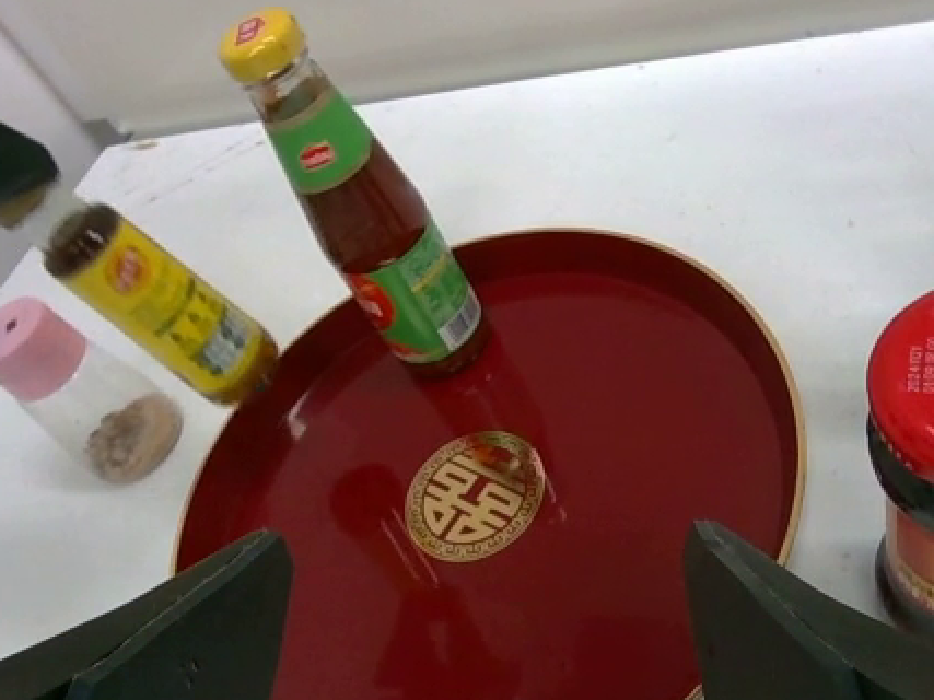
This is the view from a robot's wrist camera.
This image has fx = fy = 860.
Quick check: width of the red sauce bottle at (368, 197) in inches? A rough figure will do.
2 inches
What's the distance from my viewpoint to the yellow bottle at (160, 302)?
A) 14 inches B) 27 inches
A) 14 inches
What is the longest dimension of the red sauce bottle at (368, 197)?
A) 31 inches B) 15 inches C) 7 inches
C) 7 inches
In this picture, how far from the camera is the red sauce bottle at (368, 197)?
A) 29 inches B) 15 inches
B) 15 inches
